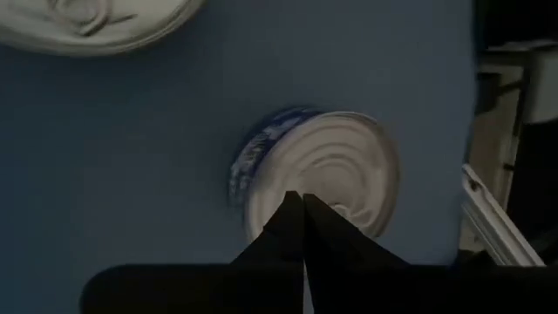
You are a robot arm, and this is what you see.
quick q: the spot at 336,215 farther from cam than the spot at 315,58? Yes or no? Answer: No
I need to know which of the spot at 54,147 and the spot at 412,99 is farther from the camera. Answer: It would be the spot at 412,99.
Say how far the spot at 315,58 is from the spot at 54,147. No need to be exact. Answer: Best guess: 122 mm.
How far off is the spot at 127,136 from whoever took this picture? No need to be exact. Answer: 118 mm, roughly.
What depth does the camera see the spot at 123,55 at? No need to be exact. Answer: It's 109 mm away.
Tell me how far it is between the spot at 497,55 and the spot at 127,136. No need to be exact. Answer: Somewhere around 253 mm.
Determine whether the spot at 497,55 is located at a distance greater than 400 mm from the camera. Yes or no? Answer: No
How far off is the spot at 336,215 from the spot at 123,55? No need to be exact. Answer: Around 100 mm.
